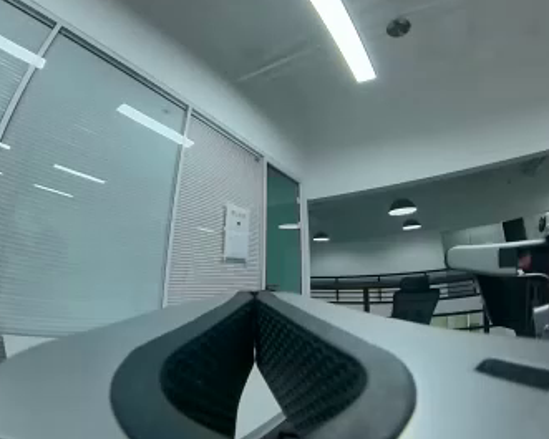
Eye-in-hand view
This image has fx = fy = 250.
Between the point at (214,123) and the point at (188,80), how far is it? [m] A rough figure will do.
Measured in 3D, the distance from the point at (188,80) to the point at (214,123) is 0.43 meters.
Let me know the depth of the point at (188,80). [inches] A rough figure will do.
Seen from the camera, the point at (188,80) lies at a depth of 69 inches.
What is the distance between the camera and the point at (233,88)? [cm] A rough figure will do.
The point at (233,88) sits 229 centimeters from the camera.
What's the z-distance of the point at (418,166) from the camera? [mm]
Along the camera's viewing axis, the point at (418,166) is 2852 millimeters out.
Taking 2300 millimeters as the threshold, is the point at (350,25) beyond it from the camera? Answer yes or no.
no
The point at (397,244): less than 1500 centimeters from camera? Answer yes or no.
yes
